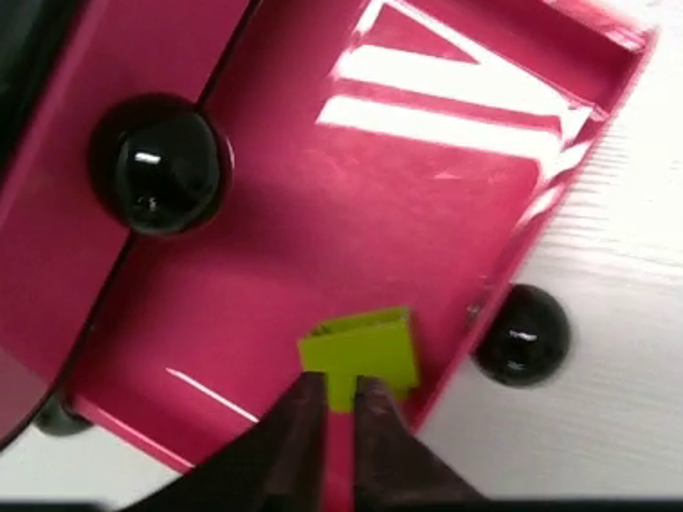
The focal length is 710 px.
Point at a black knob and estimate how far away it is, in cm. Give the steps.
Pixel: (525, 345)
Edge pixels: (503, 383), (553, 297)
Span in the image = √((553 − 503)² + (383 − 297)²) = 99 px
True span ≈ 2.9 cm
Depth = focal length × true span / span in the image = 710 × 2.9 / 99 = 20.8 cm
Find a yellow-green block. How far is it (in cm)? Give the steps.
Pixel: (364, 345)
Edge pixels: (306, 371), (413, 352)
Span in the image = √((413 − 306)² + (371 − 352)²) = 109 px
True span ≈ 3.1 cm
Depth = focal length × true span / span in the image = 710 × 3.1 / 109 = 20.2 cm
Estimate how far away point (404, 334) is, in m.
0.200
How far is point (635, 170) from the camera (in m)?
0.273
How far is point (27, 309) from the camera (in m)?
0.162
